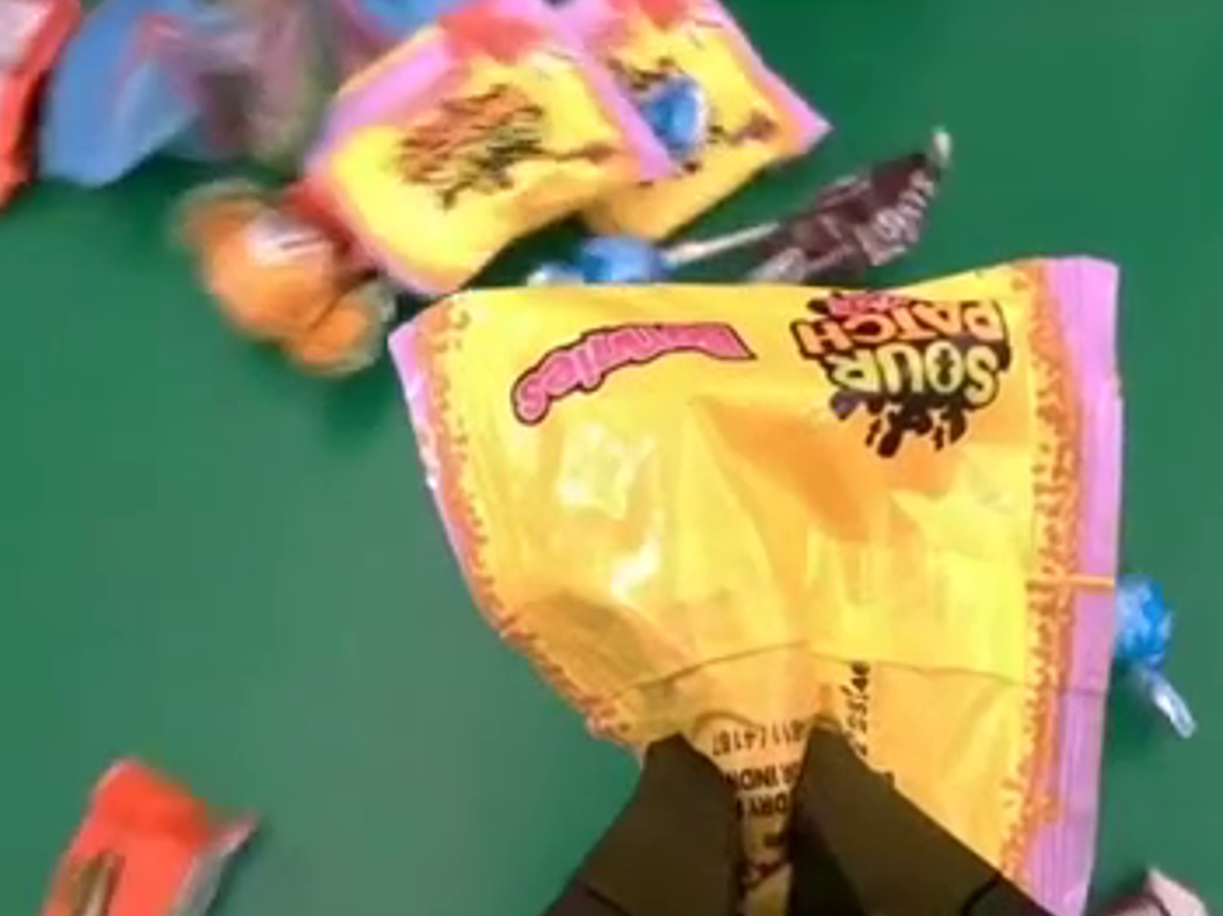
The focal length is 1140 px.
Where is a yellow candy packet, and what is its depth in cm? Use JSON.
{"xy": [773, 480], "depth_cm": 10.7}
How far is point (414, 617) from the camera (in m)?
0.269
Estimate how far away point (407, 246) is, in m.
0.278
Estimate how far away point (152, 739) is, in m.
0.255
